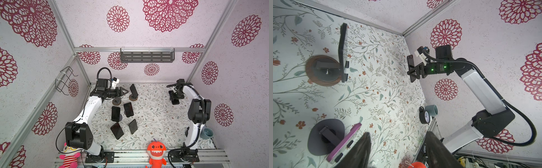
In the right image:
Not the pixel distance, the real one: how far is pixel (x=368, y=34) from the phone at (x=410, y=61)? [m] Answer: About 0.265 m.
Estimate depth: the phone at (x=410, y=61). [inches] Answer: About 22.9 in.
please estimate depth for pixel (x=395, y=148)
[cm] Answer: Pixel (x=395, y=148) sits about 42.3 cm away.
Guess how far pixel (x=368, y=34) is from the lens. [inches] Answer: Pixel (x=368, y=34) sits about 18.9 in away.
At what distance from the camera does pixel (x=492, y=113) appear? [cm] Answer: 36.5 cm or so.
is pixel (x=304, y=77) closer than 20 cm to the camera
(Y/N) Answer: N
